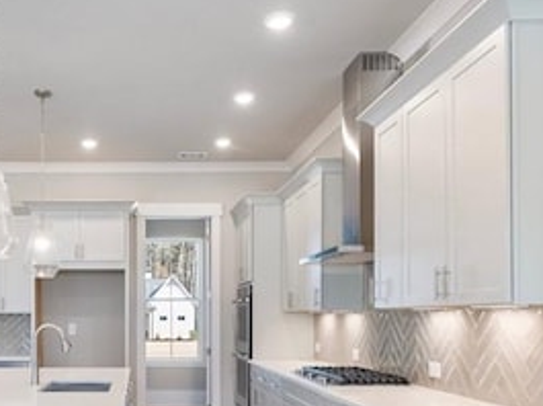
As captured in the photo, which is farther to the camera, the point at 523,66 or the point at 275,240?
the point at 275,240

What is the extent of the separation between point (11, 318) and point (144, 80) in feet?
10.3

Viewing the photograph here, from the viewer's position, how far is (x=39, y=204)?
5965mm

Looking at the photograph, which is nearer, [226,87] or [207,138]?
[226,87]

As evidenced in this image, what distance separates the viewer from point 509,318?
297 centimetres

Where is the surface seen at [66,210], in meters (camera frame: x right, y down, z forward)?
(-2.11, 0.06, 6.06)

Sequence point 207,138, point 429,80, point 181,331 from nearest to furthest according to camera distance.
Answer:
point 429,80
point 207,138
point 181,331

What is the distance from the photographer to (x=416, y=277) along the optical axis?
10.4 ft

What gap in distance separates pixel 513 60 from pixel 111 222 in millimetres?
4368

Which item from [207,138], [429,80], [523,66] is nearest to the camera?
[523,66]

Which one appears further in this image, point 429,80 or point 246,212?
point 246,212

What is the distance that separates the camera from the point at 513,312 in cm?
295

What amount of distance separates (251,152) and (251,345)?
201 centimetres

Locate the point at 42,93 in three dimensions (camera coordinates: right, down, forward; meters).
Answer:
(-1.72, -0.82, 4.49)

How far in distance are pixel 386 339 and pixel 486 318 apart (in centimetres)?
128

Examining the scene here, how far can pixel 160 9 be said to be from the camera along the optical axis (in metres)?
3.47

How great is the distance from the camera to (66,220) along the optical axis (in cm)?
606

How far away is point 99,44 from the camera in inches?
150

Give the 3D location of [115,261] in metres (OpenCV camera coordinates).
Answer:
(-1.59, 0.59, 6.05)

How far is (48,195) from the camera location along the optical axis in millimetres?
6370

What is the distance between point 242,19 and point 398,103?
0.98 m

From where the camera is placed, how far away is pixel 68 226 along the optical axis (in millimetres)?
6045

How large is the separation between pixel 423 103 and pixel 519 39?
644 millimetres
